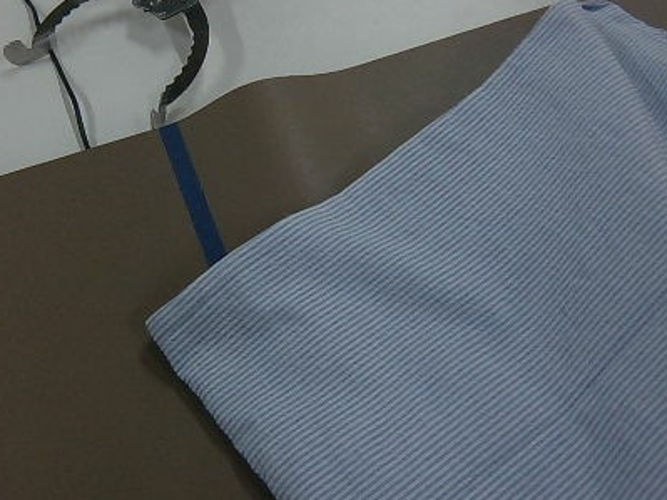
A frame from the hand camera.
closer to viewer pixel <27, 91> vs pixel <647, 238> - Pixel <647, 238>.
depth at pixel <174, 69> - 56.3 cm.
pixel <468, 77> range from camera - 42.1 cm.
depth at pixel <326, 176> - 38.4 cm.
pixel <502, 443> depth - 31.3 cm.
